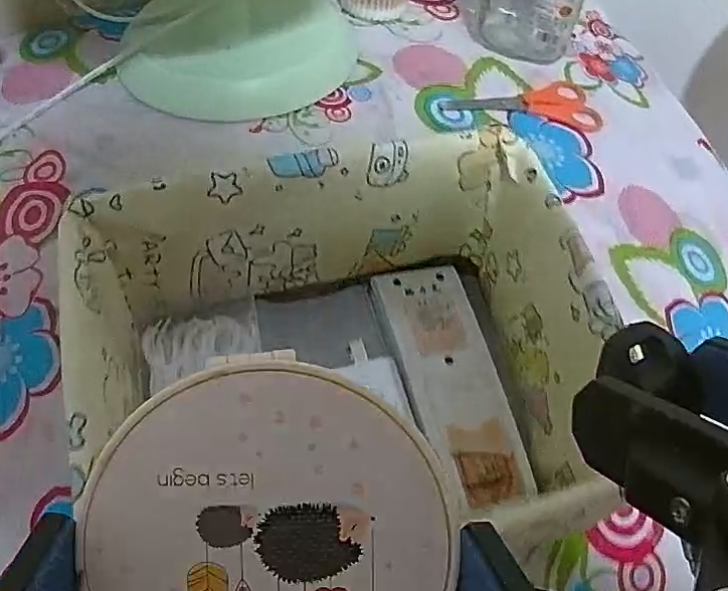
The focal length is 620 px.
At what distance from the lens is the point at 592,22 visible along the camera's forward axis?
528 mm

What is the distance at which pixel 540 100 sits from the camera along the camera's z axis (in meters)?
0.443

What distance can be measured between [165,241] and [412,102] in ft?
0.790

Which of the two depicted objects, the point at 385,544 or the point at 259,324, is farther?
the point at 259,324

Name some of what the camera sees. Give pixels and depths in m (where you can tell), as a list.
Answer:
- round beige mirror [267,545]
- pale yellow open box [155,225]: 0.235 m

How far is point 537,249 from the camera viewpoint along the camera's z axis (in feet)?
0.852

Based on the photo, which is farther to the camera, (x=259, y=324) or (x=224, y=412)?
(x=259, y=324)

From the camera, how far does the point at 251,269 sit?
27.5cm

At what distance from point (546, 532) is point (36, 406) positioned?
0.792 ft

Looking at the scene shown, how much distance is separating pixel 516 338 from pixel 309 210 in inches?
4.40

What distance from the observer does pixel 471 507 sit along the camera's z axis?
0.806 ft

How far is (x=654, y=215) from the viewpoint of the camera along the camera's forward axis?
39.7 cm

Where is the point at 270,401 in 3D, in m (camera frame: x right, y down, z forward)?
(-0.017, 0.020, 0.113)

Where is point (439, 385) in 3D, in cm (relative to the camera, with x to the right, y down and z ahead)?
(3.5, 4.0, 27.5)

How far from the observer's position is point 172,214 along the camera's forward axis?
0.234 metres

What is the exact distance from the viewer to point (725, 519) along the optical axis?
0.070 metres

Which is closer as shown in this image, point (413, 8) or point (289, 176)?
point (289, 176)

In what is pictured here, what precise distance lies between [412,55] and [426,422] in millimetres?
304
